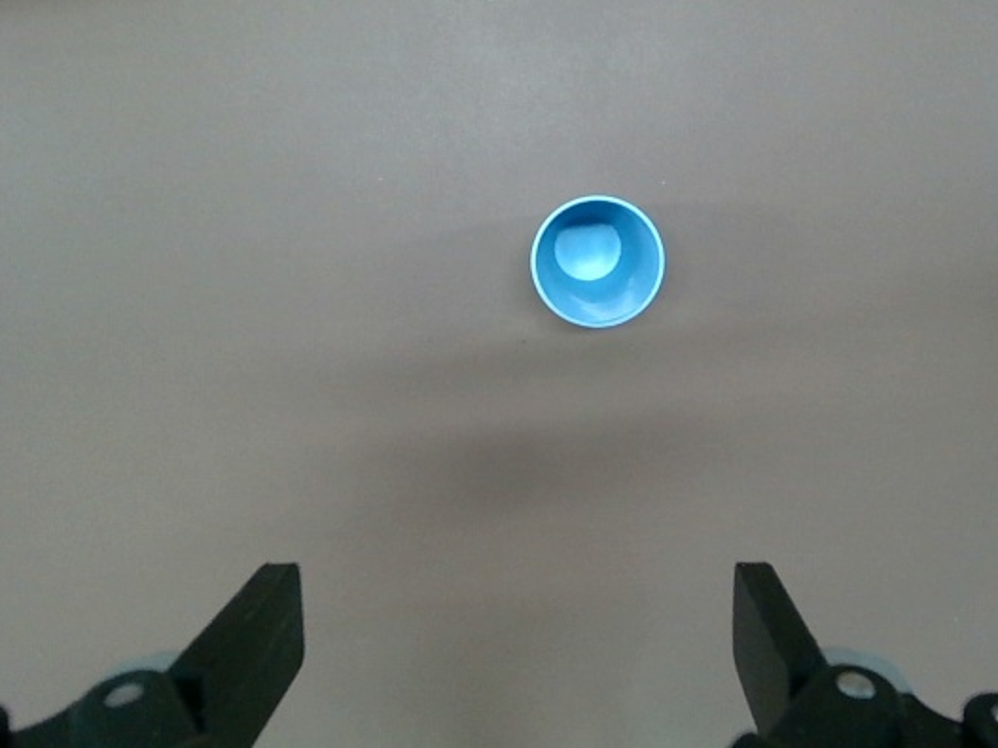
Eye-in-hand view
How far forward must the end effector still travel before its fingertips draw even with the blue cup? Report lengths in centimeters. Tell me briefly.
It's 36.6 centimeters.
Relative to the hand, does the blue cup fall on the left or right? Tell me briefly.
Right, no doubt.
